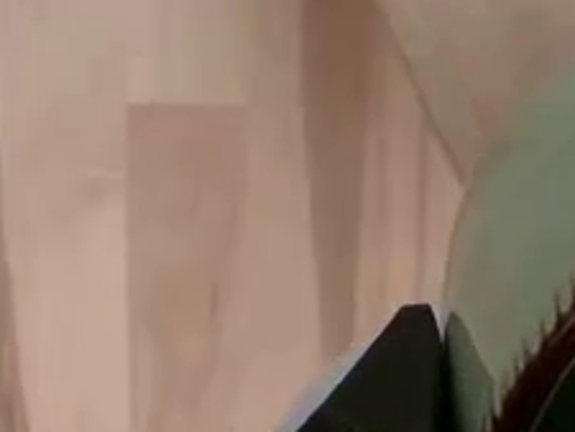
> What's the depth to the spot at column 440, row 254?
347 mm.
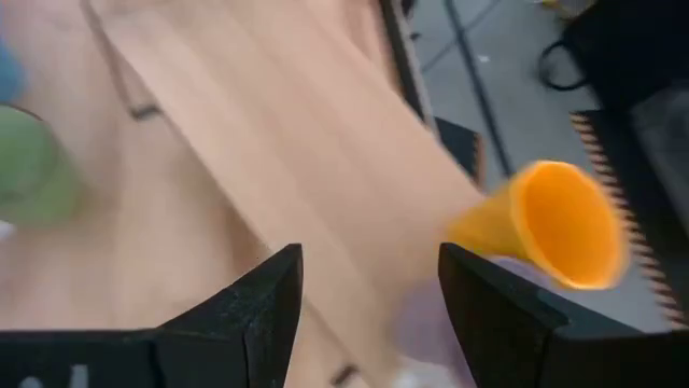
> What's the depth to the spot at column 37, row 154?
280 mm.
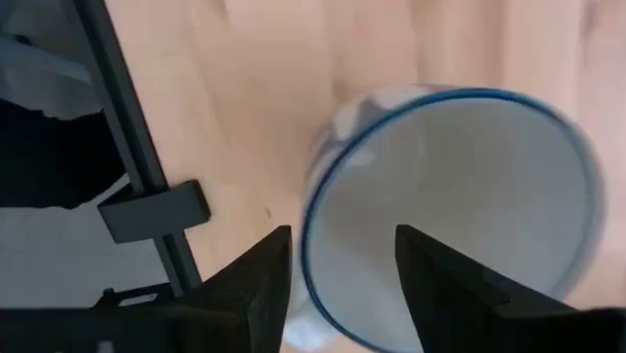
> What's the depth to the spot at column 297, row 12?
166 mm.
